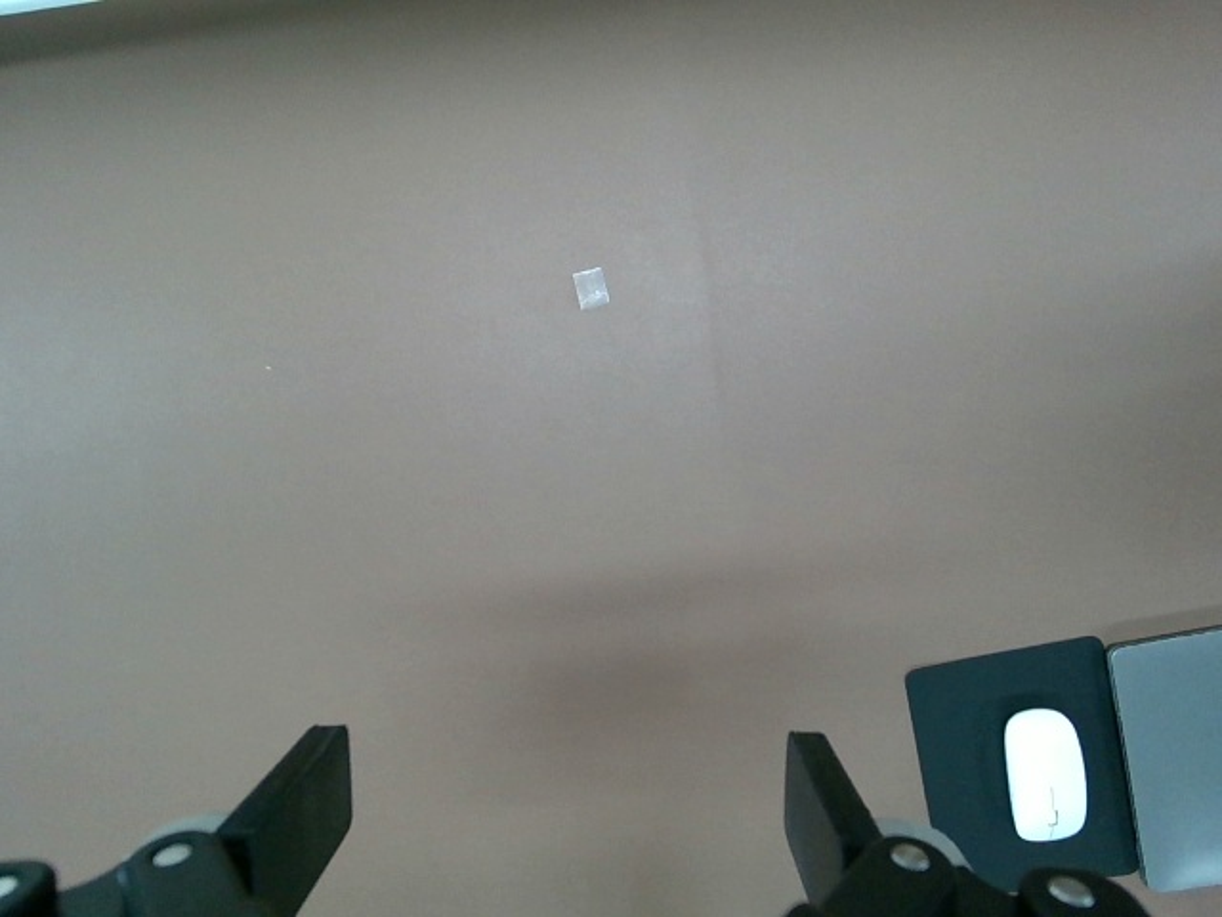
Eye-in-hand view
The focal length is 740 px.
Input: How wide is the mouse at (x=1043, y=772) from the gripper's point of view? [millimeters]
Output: Around 61 mm across.
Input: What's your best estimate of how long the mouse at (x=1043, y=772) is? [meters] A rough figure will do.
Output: Estimated 0.11 m.
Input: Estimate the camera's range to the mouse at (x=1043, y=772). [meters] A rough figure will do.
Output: Estimated at 0.59 m.
